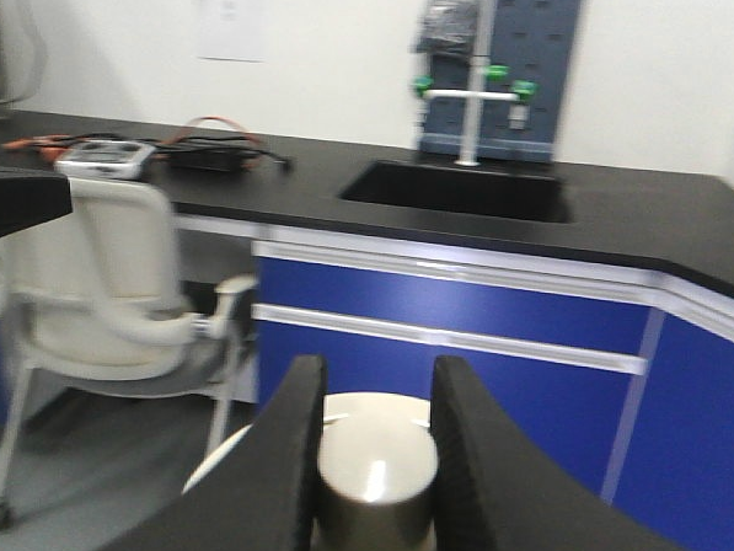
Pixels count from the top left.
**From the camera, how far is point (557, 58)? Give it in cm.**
158.3 centimeters, roughly.

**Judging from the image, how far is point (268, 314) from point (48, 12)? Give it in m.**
1.204 meters

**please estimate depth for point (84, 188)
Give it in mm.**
Estimated at 1092 millimeters.

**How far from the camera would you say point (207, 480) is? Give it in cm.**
Roughly 7.3 centimeters.

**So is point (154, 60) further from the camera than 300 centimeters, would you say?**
nope

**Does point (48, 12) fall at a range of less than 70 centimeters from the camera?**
nope

